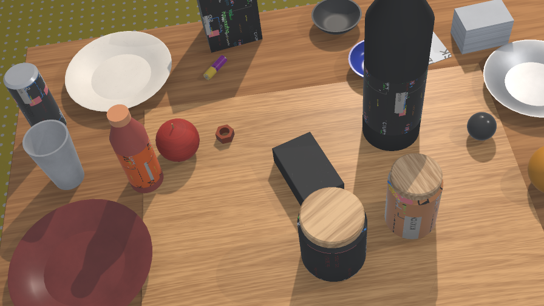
The block seen at (481, 26) lies at a distance from the ball seen at (481, 125) of about 19.4 cm.
The plate seen at (118, 70) appears at a camera distance of 117.8 cm.
Along the camera's viewing axis, the block seen at (481, 26) is 108.8 cm out.
Point (487, 140) and the plate seen at (118, 70) sit about 62.8 cm from each other.
